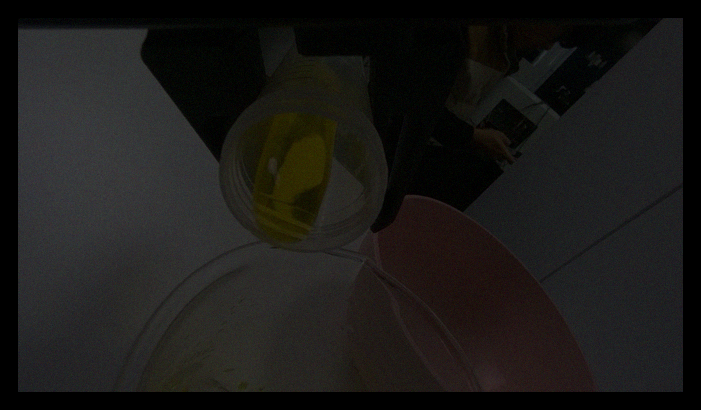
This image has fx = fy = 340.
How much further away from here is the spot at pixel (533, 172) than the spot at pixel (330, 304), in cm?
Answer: About 31.1 cm.
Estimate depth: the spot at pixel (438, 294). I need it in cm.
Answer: About 25.1 cm.
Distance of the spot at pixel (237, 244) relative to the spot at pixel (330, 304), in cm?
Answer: About 7.4 cm.
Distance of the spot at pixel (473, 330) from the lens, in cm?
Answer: About 23.7 cm.
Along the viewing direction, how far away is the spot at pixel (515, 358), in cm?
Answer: About 21.4 cm.
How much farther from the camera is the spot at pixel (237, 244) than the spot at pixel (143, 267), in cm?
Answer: About 4.5 cm.
